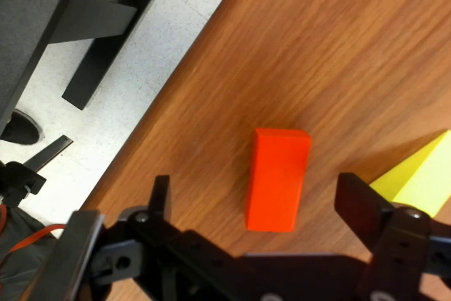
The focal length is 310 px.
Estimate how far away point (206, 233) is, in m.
0.207
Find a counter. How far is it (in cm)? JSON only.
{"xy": [203, 137], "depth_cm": 18.2}
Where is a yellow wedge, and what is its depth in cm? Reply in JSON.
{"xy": [428, 179], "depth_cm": 17.0}
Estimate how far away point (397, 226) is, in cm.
10.0
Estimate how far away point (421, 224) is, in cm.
10.3
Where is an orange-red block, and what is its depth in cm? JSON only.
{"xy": [279, 183], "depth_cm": 17.5}
